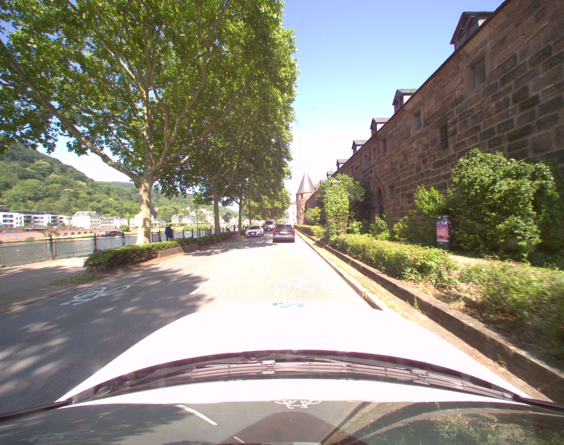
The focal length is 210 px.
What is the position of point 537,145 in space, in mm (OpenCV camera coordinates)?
(8366, -2496, 7022)

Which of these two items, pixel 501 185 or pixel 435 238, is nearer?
pixel 501 185

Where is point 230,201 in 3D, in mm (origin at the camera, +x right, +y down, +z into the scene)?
(-14103, -4877, 53212)

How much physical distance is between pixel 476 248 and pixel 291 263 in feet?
20.9

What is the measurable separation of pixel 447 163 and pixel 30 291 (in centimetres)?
1660

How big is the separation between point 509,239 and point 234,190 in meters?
36.7

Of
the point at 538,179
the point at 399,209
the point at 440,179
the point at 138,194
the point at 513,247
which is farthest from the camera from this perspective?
the point at 399,209

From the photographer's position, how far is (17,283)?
6410 mm

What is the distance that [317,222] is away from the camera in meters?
41.2

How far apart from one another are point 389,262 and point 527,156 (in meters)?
7.36

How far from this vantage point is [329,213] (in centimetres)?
1053

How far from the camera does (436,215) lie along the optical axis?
8699 millimetres

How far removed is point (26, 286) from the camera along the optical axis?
19.7 feet

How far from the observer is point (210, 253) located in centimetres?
1212

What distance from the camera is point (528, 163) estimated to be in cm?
633

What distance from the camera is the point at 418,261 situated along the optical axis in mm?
3963

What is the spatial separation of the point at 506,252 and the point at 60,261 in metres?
18.3

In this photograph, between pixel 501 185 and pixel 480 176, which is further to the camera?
pixel 480 176

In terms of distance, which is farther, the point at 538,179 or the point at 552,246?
the point at 552,246

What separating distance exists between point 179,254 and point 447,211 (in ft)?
43.8

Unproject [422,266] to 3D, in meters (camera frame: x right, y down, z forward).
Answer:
(2.58, 0.84, 3.98)

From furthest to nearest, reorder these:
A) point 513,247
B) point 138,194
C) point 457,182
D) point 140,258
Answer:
point 138,194
point 140,258
point 457,182
point 513,247

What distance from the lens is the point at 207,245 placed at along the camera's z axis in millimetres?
16464
